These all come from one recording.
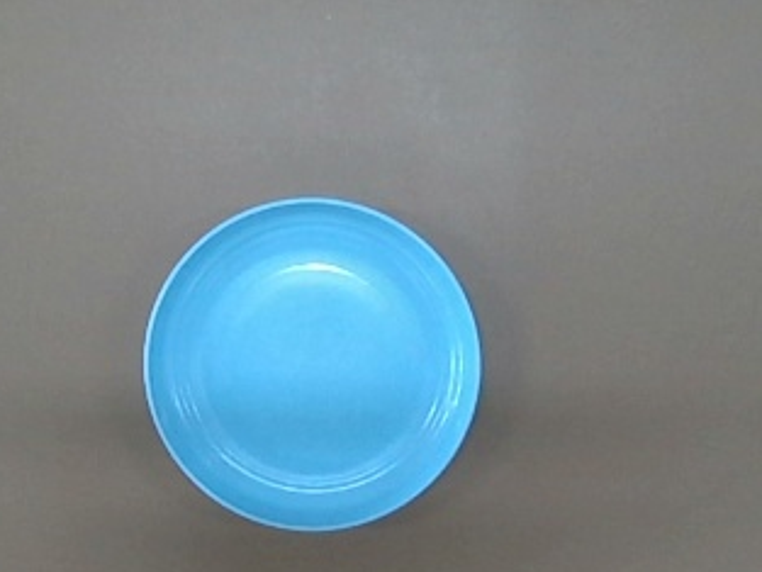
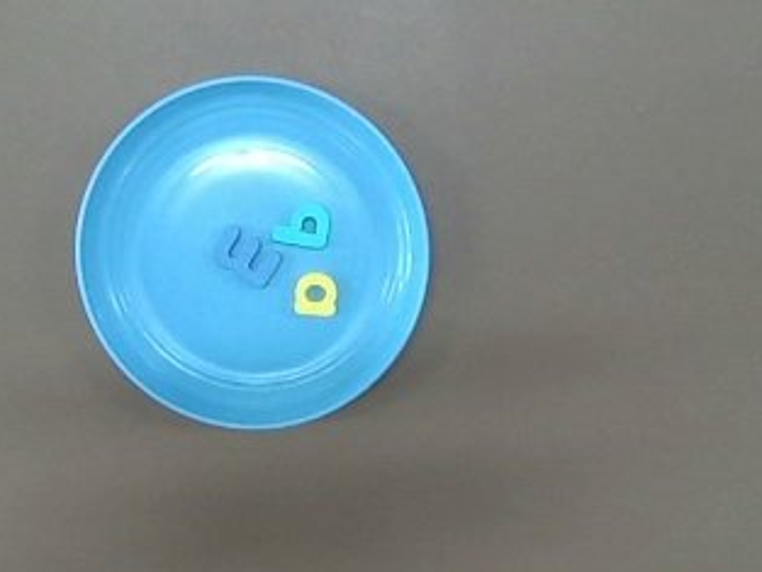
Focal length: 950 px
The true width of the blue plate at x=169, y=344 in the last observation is twenty centimetres.
